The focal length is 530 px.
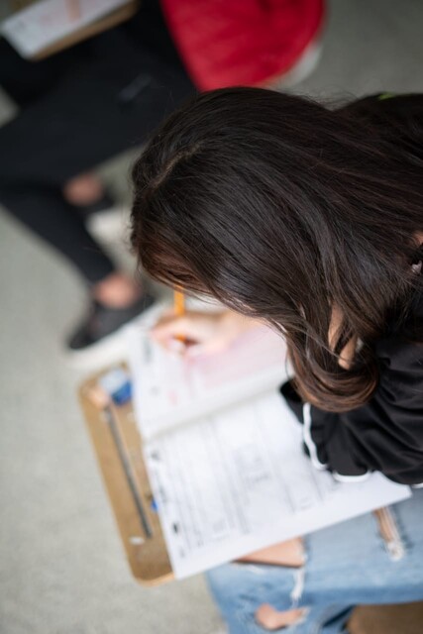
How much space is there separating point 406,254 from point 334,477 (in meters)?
0.32

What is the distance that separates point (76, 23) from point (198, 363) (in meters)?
0.69

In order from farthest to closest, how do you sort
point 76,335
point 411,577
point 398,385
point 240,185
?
point 76,335 > point 411,577 > point 398,385 > point 240,185

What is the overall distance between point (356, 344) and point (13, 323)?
44.6 inches

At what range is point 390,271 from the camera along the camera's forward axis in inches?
19.9

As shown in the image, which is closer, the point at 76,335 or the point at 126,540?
the point at 126,540

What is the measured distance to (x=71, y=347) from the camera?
4.52 ft

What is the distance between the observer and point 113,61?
1.01 m

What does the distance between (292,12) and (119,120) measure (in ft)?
1.25

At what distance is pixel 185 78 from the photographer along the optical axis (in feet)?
3.21

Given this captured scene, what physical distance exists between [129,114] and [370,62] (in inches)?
36.8

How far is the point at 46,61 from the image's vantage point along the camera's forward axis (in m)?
1.21

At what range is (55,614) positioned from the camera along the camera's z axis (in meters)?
1.13

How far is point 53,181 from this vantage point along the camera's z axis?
1144 mm

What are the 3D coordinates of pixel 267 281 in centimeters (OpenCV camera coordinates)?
(5, -3, 49)

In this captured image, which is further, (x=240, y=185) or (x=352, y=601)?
(x=352, y=601)

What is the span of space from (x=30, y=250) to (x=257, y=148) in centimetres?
126

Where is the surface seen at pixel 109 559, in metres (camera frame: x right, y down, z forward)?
(-0.22, 0.53, 1.16)

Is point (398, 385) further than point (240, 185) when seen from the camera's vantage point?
Yes

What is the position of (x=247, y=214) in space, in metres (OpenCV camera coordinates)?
(0.03, -0.09, 0.47)

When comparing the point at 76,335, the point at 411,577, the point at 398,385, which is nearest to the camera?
the point at 398,385

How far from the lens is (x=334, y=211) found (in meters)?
0.47

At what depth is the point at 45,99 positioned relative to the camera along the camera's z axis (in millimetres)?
1058
